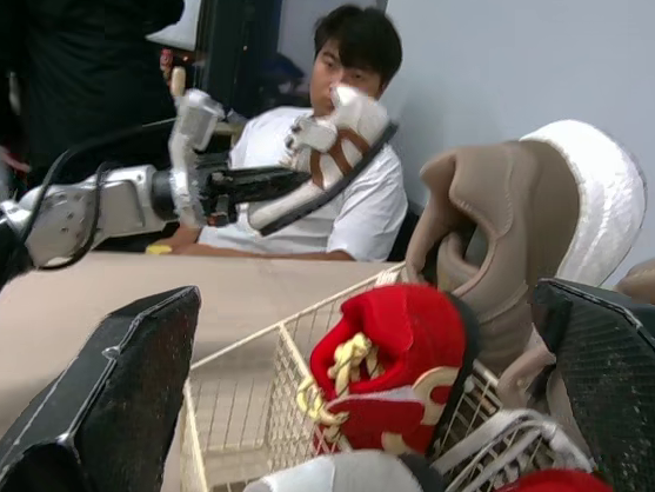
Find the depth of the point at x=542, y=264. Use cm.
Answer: The estimated depth of the point at x=542, y=264 from the camera is 25 cm.
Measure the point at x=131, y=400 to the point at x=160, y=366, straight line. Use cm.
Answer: Taking depth into account, the point at x=131, y=400 and the point at x=160, y=366 are 1 cm apart.
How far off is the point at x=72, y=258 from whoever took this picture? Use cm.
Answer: The depth of the point at x=72, y=258 is 39 cm.
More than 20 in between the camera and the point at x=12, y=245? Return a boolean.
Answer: false
